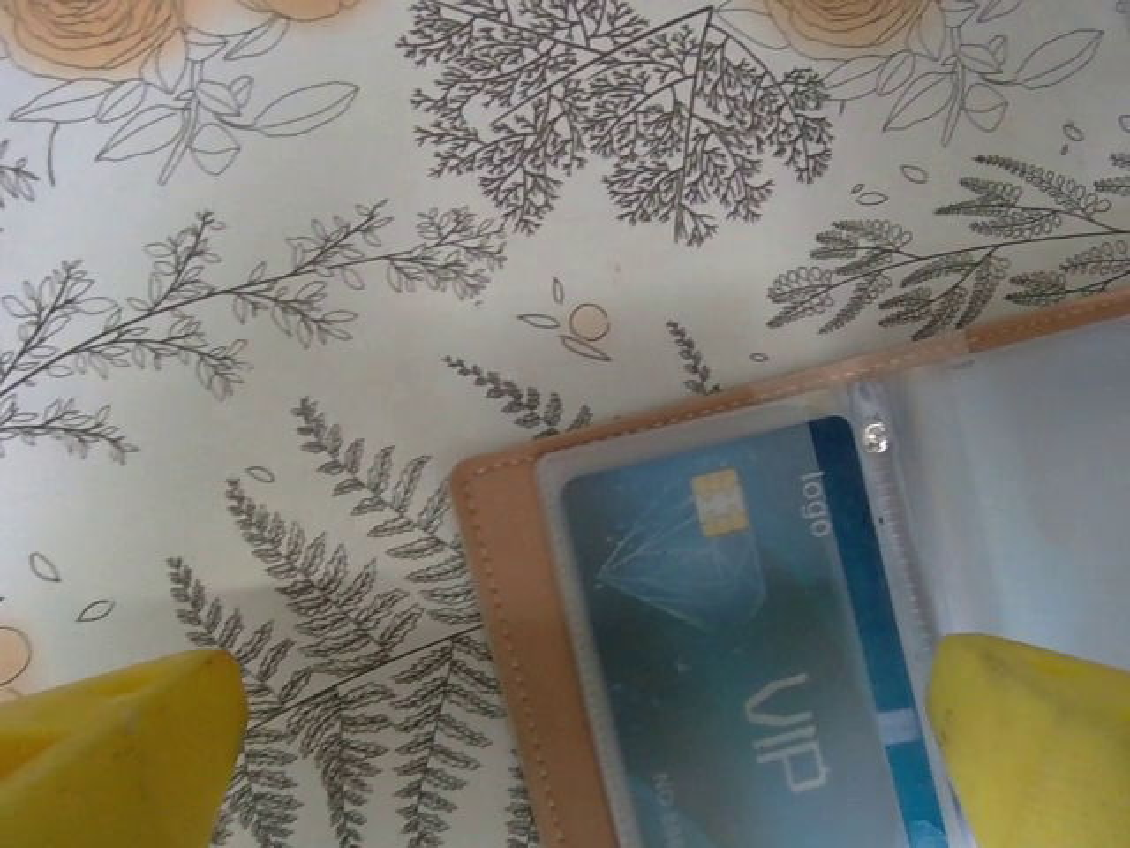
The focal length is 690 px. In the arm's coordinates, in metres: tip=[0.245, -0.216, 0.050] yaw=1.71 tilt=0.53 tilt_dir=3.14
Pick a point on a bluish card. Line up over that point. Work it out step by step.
Bluish card: pixel (738, 610)
Going straight down, the gripper lands at: (567, 623)
Offset right in the image ≈ 0.032 m
Offset up in the image ≈ 0.002 m
Image right, in the arm's axes = (cos(yaw), sin(yaw)) = (cos(1.71), sin(1.71)) = (-0.139, 0.990)
Image up, in the arm's axes = (-sin(yaw), cos(yaw)) = (-0.990, -0.139)
Move = offset right × image right + offset up × image up = 0.032 × (-0.139, 0.990) + 0.002 × (-0.990, -0.139) = (-0.006, 0.031) m
Target = tip + move = (0.245, -0.216) + (-0.006, 0.031) = (0.239, -0.185) m
Distance to move = √((-0.006)² + 0.031²) = 0.032 m
Lined up before moving (within 0.02 m)? 0.032 ≥ 0.02, so no
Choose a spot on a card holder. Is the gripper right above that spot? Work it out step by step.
Card holder: pixel (979, 437)
Going straight down, the gripper lands at: (567, 623)
Offset right in the image ≈ 0.082 m
Offset up in the image ≈ 0.033 m
Image right, in the arm's axes = (cos(yaw), sin(yaw)) = (cos(1.71), sin(1.71)) = (-0.139, 0.990)
Image up, in the arm's axes = (-sin(yaw), cos(yaw)) = (-0.990, -0.139)
Move = offset right × image right + offset up × image up = 0.082 × (-0.139, 0.990) + 0.033 × (-0.990, -0.139) = (-0.044, 0.077) m
Target = tip + move = (0.245, -0.216) + (-0.044, 0.077) = (0.201, -0.139) m
Distance to move = √((-0.044)² + 0.077²) = 0.089 m
Lined up (within 0.02 m)? 0.089 ≥ 0.02, so no
